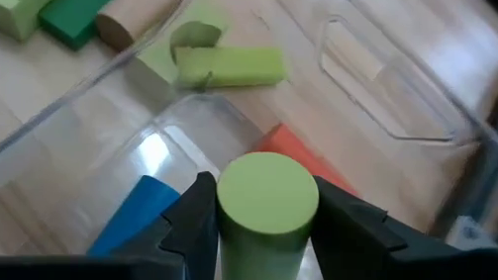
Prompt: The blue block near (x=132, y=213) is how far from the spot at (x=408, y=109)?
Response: 239 mm

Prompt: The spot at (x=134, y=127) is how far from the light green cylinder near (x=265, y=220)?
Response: 129 mm

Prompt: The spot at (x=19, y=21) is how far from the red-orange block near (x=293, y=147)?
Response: 163 mm

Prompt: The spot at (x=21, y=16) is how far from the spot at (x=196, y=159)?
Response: 121 mm

